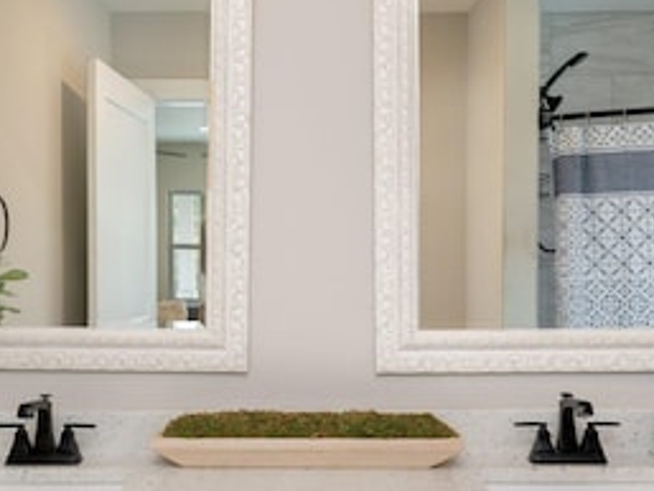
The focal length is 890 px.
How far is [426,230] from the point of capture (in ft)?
6.67

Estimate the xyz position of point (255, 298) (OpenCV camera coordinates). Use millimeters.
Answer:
(-166, 125, 2038)

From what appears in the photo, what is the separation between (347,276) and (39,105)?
81cm

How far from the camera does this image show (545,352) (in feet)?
6.66

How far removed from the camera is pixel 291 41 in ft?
6.74

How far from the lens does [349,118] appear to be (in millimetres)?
2048

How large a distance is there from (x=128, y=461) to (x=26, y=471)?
23 centimetres

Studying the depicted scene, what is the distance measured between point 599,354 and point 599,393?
0.09 meters

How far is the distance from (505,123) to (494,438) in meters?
0.71

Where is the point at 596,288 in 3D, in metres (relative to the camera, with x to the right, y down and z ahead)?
(0.61, 0.10, 2.04)

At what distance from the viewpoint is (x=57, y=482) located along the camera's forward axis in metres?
1.81

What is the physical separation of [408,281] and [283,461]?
1.62 ft

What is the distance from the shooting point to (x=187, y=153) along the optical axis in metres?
2.03

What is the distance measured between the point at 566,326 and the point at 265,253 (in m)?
0.70

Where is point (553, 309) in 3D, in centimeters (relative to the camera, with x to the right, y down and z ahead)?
(51, 15, 205)

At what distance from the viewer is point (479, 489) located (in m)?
1.72

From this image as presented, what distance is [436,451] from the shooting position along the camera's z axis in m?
1.87

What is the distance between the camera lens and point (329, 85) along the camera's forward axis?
6.73 feet
